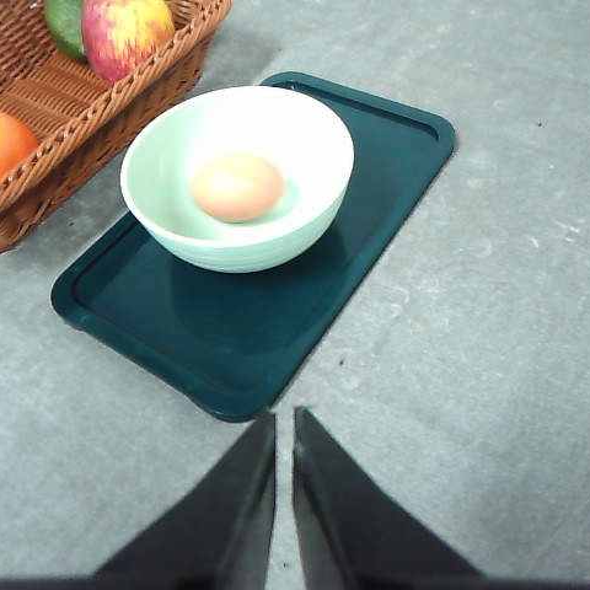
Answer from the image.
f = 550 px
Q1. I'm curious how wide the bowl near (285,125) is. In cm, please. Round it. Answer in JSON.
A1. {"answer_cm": 13}

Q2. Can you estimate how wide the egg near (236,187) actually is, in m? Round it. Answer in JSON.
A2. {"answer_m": 0.06}

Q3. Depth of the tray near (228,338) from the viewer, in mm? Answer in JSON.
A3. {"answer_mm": 321}

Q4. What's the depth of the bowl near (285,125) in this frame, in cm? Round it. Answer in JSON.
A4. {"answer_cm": 36}

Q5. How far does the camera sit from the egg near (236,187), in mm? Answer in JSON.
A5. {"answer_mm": 337}

